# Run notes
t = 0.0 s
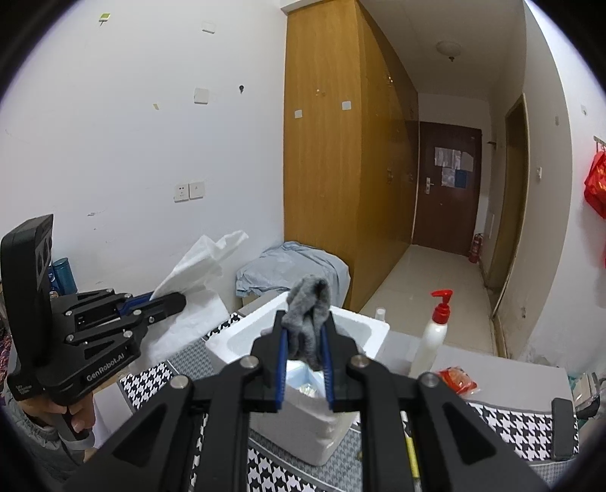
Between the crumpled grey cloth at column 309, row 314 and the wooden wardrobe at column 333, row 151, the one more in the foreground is the crumpled grey cloth.
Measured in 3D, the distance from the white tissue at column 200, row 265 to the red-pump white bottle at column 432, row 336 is 1.1 feet.
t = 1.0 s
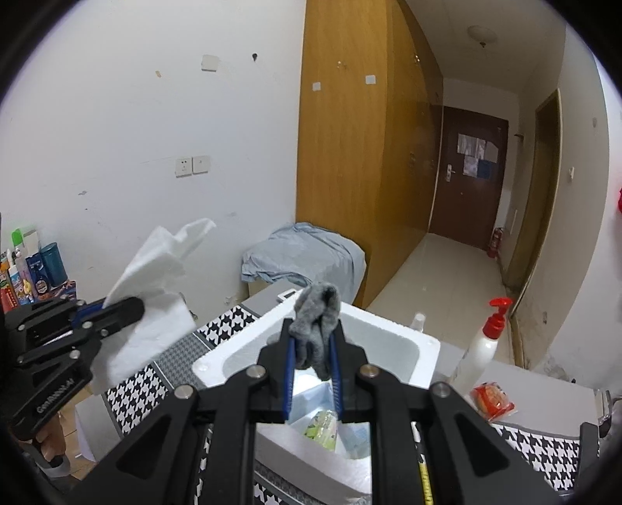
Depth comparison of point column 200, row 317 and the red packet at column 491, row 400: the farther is point column 200, row 317.
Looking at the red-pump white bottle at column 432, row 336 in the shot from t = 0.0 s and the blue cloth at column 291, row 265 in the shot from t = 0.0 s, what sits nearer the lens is the red-pump white bottle.
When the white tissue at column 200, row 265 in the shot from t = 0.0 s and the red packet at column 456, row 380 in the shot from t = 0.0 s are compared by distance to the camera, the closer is the white tissue.
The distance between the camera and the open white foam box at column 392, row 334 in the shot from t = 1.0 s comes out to 0.8 feet.
